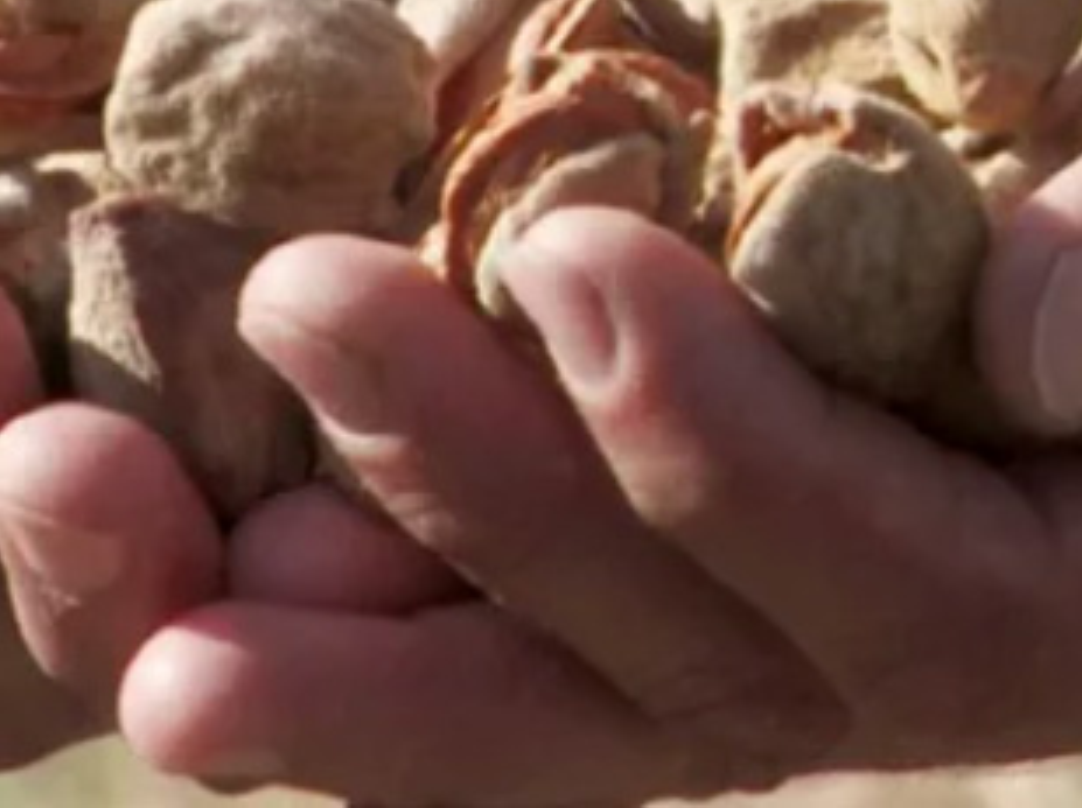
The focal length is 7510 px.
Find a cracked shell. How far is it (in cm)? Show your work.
Position in the image: (863, 250)
Opposite edges: (775, 85), (964, 442)
Size in the image = √((964 - 775)² + (442 - 85)²) = 404 px
True size ≈ 3.7 cm
Depth = focal length × true size / size in the image = 7510 × 3.7 / 404 = 68.8 cm
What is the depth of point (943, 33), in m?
0.72
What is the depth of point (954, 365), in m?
0.69
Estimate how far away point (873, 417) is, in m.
0.68
